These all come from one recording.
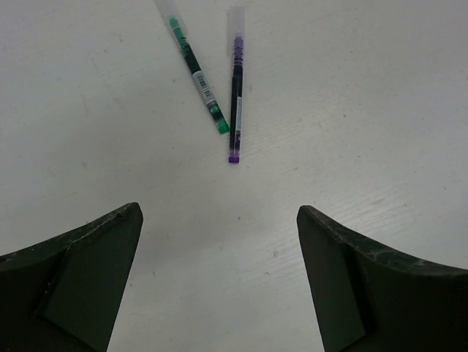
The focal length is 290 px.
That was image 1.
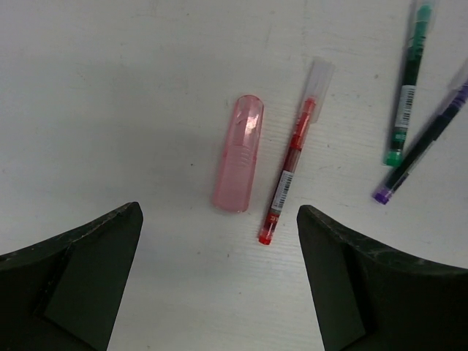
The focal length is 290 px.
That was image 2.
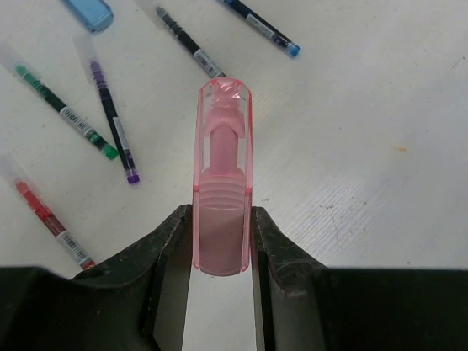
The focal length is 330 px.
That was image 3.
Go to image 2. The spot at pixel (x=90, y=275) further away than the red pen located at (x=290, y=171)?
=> No
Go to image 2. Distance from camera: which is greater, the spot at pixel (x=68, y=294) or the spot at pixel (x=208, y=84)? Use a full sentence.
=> From the camera's viewpoint, the farther of the spot at pixel (x=68, y=294) and the spot at pixel (x=208, y=84) is the spot at pixel (x=208, y=84).
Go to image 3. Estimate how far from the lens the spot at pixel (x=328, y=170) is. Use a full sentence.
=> The camera is separated from the spot at pixel (x=328, y=170) by 300 millimetres.
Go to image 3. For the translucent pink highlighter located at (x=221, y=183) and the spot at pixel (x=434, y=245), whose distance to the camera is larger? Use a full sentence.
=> Depth comparison of the translucent pink highlighter located at (x=221, y=183) and the spot at pixel (x=434, y=245): the farther is the spot at pixel (x=434, y=245).
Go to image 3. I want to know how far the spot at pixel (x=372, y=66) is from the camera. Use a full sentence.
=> Relative to the camera, the spot at pixel (x=372, y=66) sits at a depth of 319 millimetres.
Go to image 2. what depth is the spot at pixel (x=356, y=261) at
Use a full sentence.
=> In camera coordinates, the spot at pixel (x=356, y=261) has a depth of 81 millimetres.
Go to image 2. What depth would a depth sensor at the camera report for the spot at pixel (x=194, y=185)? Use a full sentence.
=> From the look of it, the spot at pixel (x=194, y=185) is 220 millimetres from the camera.
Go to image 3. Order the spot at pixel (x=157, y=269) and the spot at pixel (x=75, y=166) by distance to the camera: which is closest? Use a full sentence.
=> Checking the spot at pixel (x=157, y=269) against the spot at pixel (x=75, y=166), the one with less depth is the spot at pixel (x=157, y=269).
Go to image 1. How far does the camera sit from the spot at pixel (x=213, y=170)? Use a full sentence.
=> From where the picture was taken, the spot at pixel (x=213, y=170) is about 259 millimetres away.
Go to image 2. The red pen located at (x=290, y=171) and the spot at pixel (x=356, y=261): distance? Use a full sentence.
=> The distance separating the red pen located at (x=290, y=171) and the spot at pixel (x=356, y=261) is roughly 133 millimetres.
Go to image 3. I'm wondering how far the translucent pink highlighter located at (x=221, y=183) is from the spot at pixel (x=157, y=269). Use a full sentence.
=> The translucent pink highlighter located at (x=221, y=183) lies at a distance from the spot at pixel (x=157, y=269) of about 56 millimetres.
